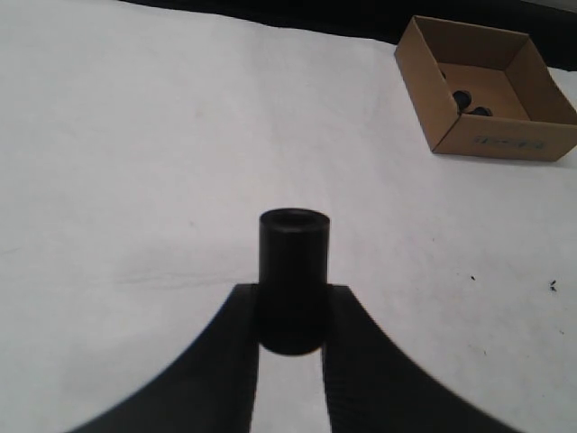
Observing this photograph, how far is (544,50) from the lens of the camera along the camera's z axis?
60.1 centimetres

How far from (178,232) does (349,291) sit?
218mm

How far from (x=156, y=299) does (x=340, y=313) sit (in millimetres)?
207

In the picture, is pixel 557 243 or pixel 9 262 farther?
pixel 557 243

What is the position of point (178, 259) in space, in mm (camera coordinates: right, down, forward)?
(-74, 41, 297)

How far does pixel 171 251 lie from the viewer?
11.77 inches

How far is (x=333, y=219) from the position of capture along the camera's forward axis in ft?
1.14

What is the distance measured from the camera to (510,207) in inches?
16.05

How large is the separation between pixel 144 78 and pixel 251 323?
13.15 inches

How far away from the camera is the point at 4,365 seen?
238 mm

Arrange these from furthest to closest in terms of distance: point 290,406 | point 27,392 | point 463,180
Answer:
point 463,180 → point 290,406 → point 27,392

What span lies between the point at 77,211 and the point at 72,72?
133mm

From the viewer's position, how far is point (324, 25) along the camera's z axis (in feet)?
1.68

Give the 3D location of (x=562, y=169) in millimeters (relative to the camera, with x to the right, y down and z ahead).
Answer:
(279, -29, 460)

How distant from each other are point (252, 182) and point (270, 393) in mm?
154

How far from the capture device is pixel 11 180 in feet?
0.98

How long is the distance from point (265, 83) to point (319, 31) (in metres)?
0.13

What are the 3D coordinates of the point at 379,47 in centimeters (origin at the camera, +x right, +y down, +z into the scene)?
(10.1, -16.8, 50.3)

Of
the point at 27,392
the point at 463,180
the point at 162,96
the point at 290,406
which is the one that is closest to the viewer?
the point at 27,392

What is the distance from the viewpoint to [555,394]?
31.2 cm

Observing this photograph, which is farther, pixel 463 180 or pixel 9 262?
pixel 463 180

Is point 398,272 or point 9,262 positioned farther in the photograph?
point 398,272

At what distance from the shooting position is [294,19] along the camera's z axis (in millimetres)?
502
